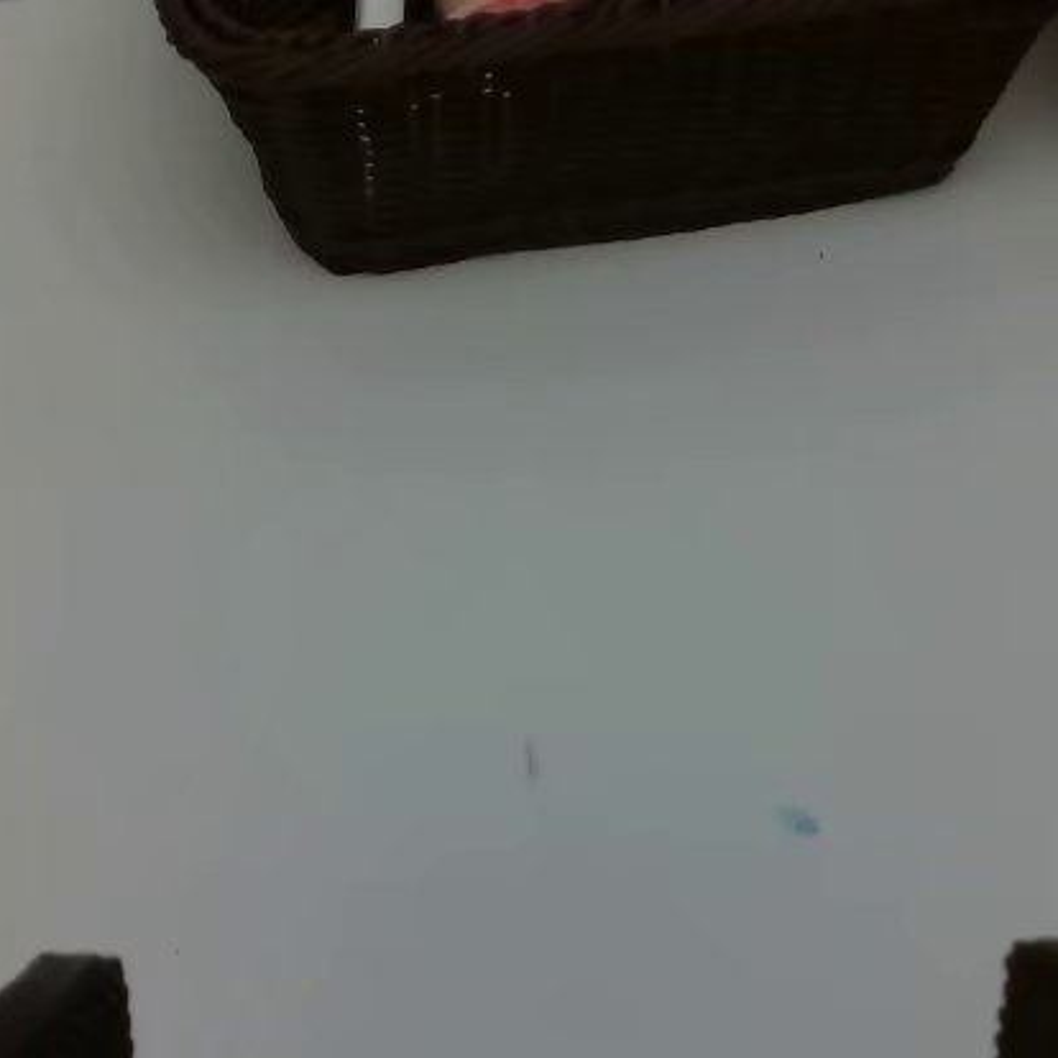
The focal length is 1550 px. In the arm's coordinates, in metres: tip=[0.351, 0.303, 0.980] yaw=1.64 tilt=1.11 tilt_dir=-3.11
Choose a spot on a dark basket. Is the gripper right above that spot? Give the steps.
Dark basket: at (599, 118)
Going straight down, the gripper lands: below the image
Error right in the image ≈ 0.036 m
Error up in the image ≈ 0.376 m
Image right, in the arm's axes = (cos(yaw), sin(yaw)) = (cos(1.64), sin(1.64)) = (-0.069, 0.998)
Image up, in the arm's axes = (-sin(yaw), cos(yaw)) = (-0.998, -0.069)
Move = error right * image right + error up * image up = 0.036 * (-0.069, 0.998) + 0.376 * (-0.998, -0.069) = (-0.378, 0.010) m
New position = tip + move = (0.351, 0.303) + (-0.378, 0.010) = (-0.027, 0.313) m
Distance to move = sqrt((-0.378)^2 + 0.010^2) = 0.378 m
Lined up (within 0.02 m)? 0.378 >= 0.02, so no
